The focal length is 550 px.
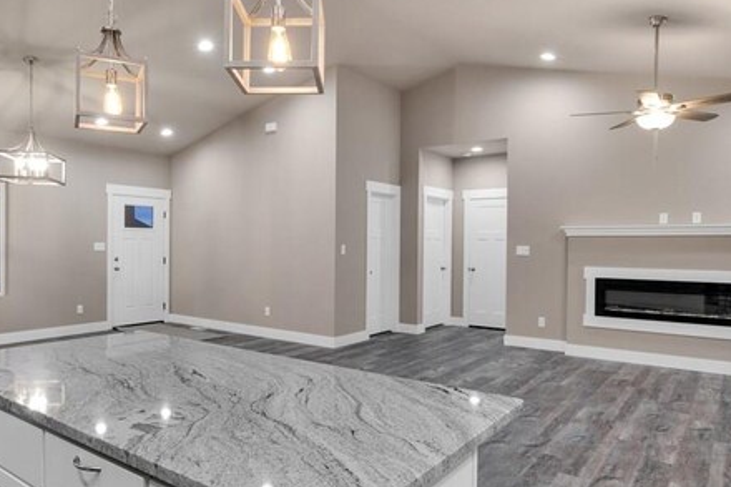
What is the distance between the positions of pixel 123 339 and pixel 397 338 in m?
5.40

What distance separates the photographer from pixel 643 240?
6.35 m

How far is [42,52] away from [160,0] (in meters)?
1.37

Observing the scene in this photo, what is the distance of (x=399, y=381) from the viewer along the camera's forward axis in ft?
6.03

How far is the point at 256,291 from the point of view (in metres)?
7.59

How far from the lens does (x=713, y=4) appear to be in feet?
13.6

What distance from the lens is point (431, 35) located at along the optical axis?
616 centimetres

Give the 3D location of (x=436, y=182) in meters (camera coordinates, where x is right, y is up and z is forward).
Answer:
(1.06, 0.94, 8.54)

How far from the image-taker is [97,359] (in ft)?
6.78

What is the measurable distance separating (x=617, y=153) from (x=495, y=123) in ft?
4.88

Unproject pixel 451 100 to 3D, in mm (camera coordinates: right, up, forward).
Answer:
(1140, 1932, 7576)

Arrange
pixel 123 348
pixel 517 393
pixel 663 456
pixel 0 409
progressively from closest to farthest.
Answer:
pixel 0 409
pixel 123 348
pixel 663 456
pixel 517 393

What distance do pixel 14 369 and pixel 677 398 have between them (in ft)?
16.8

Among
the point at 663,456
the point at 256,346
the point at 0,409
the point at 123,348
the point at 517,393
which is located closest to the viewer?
the point at 0,409

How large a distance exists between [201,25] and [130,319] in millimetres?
4902

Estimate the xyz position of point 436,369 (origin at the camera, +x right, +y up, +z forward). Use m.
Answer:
(0.73, -1.34, 5.87)

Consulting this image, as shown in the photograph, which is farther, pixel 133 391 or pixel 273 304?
pixel 273 304

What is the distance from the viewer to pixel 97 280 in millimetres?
7771

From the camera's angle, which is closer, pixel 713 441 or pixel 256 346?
pixel 713 441

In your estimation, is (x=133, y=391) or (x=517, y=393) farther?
(x=517, y=393)

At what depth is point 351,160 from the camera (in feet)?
23.1

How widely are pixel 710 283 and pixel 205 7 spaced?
5795mm

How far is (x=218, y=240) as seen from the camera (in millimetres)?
8094
